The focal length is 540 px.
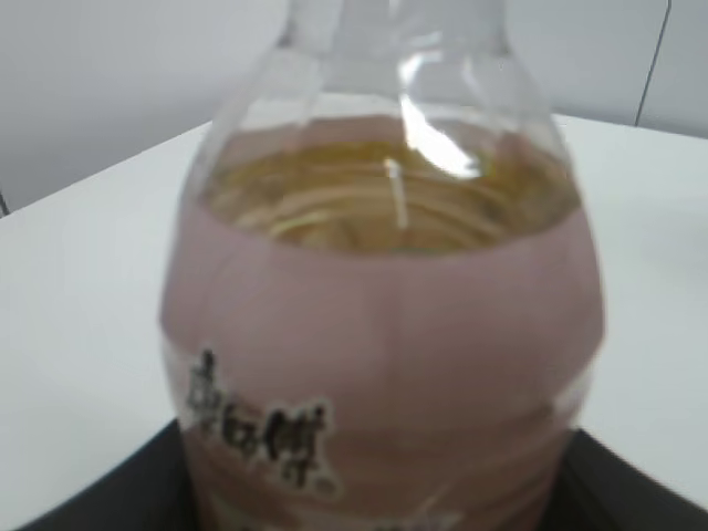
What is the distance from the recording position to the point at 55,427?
0.237 meters

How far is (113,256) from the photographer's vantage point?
0.338m

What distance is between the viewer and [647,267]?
37.8 cm

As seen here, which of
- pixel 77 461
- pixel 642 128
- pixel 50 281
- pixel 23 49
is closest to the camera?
pixel 77 461

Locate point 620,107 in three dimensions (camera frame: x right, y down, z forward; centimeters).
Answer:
(29.1, -15.8, 60.4)

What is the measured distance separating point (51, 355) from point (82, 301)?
41 mm

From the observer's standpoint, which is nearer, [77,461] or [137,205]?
[77,461]

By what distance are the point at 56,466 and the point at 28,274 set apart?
13.5 centimetres

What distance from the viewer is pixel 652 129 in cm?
60.1

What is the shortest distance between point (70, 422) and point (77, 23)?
13.88 inches

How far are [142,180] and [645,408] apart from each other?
0.366 metres

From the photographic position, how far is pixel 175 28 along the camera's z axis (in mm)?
521

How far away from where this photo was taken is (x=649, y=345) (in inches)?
12.38

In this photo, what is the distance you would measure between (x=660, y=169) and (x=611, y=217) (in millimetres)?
119

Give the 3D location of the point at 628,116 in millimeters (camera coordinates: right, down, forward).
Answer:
(299, -148, 602)

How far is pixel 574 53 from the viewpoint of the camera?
0.599 metres

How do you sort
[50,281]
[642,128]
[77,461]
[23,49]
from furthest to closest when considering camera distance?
1. [642,128]
2. [23,49]
3. [50,281]
4. [77,461]

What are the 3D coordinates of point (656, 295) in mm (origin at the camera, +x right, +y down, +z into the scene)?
(192, 29, 352)

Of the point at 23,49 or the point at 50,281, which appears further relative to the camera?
the point at 23,49

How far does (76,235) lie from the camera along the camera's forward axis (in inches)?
13.80

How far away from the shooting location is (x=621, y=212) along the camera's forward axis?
438 millimetres

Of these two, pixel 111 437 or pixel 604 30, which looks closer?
pixel 111 437

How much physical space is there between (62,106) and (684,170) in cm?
55.8
